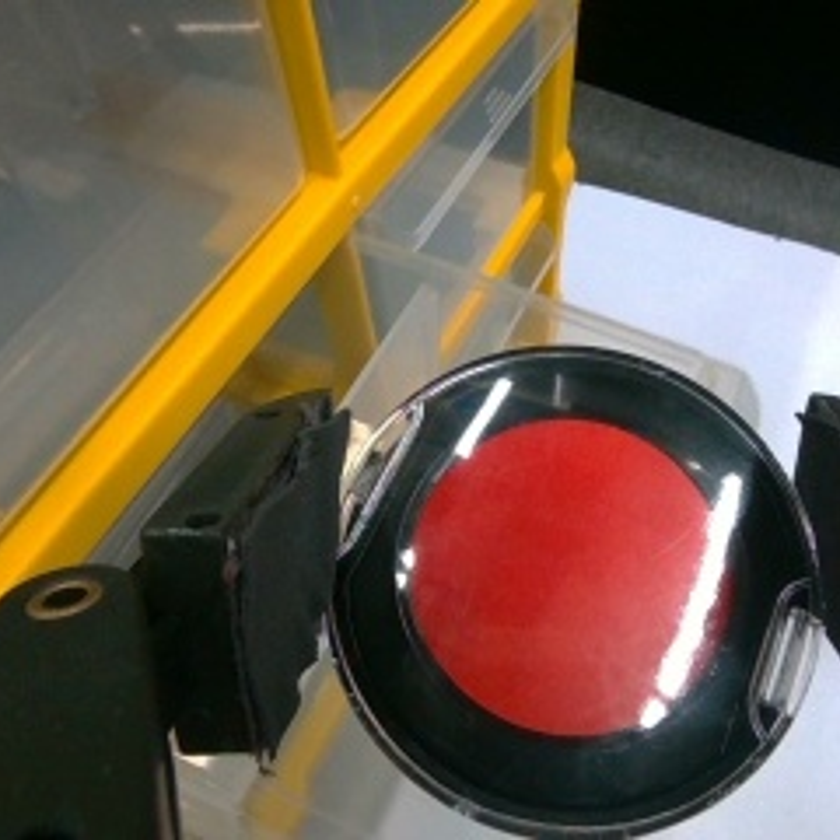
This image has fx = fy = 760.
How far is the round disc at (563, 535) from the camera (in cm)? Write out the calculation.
Real span ≈ 3.4 cm
Edge pixels: (500, 720), (601, 426)
Span in the image = √((601 − 500)² + (720 − 426)²) = 311 px
Depth = focal length × real span ÷ span in the image = 760 × 3.4 ÷ 311 = 8.3 cm
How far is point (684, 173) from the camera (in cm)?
139.1
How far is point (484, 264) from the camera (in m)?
0.282
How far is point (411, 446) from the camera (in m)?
0.087
